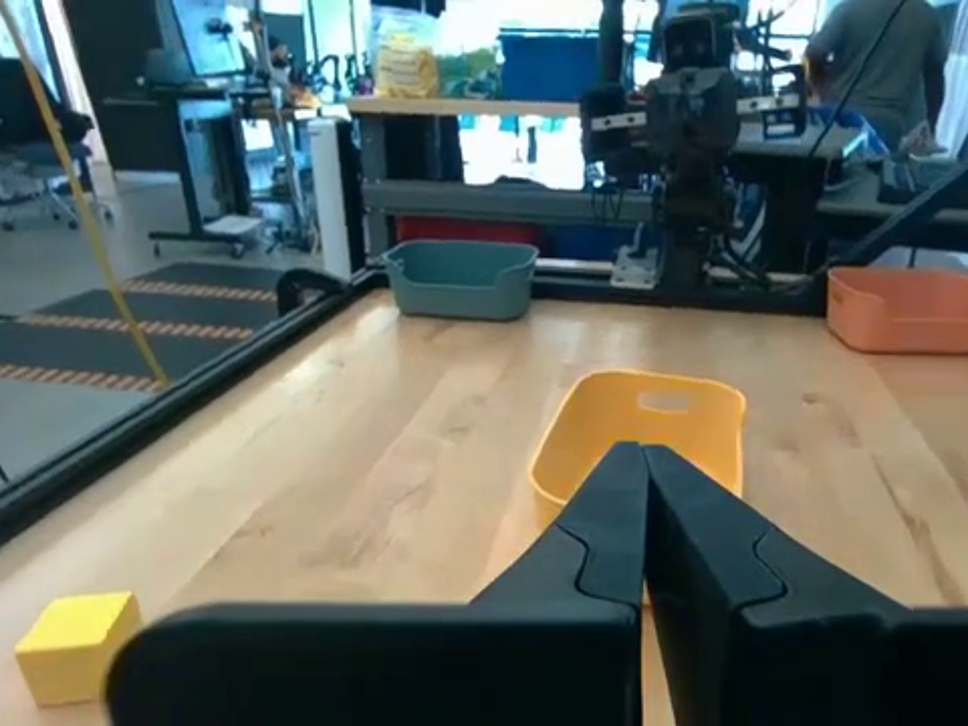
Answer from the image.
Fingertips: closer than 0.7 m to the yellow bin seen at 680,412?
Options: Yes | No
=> Yes
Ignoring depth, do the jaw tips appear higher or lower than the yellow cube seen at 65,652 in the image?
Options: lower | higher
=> higher
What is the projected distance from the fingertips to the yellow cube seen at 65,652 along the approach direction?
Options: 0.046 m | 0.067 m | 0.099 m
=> 0.099 m
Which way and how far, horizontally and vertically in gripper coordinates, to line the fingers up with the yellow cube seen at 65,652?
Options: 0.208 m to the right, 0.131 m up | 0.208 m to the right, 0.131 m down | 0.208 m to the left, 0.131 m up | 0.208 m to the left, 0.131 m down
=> 0.208 m to the left, 0.131 m down
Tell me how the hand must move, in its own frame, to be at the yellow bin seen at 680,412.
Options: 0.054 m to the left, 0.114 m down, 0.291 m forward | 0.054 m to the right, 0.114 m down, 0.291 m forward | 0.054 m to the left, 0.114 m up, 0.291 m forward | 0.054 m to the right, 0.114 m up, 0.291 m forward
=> 0.054 m to the right, 0.114 m down, 0.291 m forward
